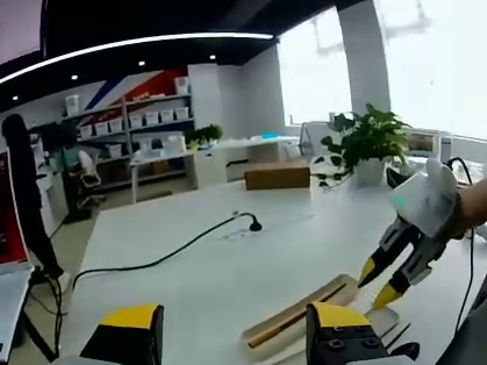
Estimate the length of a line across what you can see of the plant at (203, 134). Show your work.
Physical size ~ 56.8 cm
Endpoints: (186, 138), (222, 130)
Size in the image = sqrt((222 - 186)**2 + (138 - 130)**2) = 37 px
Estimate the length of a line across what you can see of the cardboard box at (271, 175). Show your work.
Physical size ~ 29.4 cm
Endpoints: (245, 176), (309, 174)
Size in the image = sqrt((309 - 245)**2 + (176 - 174)**2) = 64 px
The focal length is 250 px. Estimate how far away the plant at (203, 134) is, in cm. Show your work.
Distance from the camera = focal length * physical size / size in the image = 250 * 56.8 / 37 = 383.8 cm
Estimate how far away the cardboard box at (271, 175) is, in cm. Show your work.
Distance from the camera = focal length * physical size / size in the image = 250 * 29.4 / 64 = 114.8 cm
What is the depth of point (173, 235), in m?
0.758
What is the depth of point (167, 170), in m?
5.397
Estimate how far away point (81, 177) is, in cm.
398.6
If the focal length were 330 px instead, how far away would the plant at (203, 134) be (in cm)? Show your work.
Distance from the camera = focal length * physical size / size in the image = 330 * 56.8 / 37 = 506.6 cm
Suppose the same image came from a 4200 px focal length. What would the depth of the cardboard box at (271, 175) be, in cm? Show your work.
Distance from the camera = focal length * physical size / size in the image = 4200 * 29.4 / 64 = 1929.4 cm
